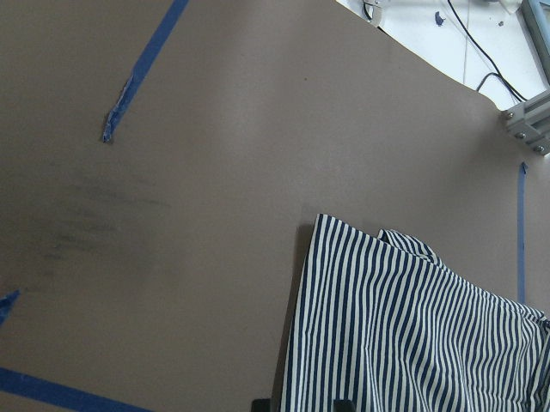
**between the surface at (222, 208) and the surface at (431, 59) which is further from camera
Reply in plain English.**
For the surface at (222, 208) versus the surface at (431, 59), the deeper object is the surface at (431, 59).

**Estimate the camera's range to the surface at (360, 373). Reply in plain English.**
The surface at (360, 373) has a depth from the camera of 287 millimetres.

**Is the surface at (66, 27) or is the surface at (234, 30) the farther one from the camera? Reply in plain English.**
Of the surface at (66, 27) and the surface at (234, 30), the more distant from the viewpoint is the surface at (234, 30).

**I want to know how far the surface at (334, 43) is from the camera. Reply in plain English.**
Along the camera's viewing axis, the surface at (334, 43) is 388 millimetres out.

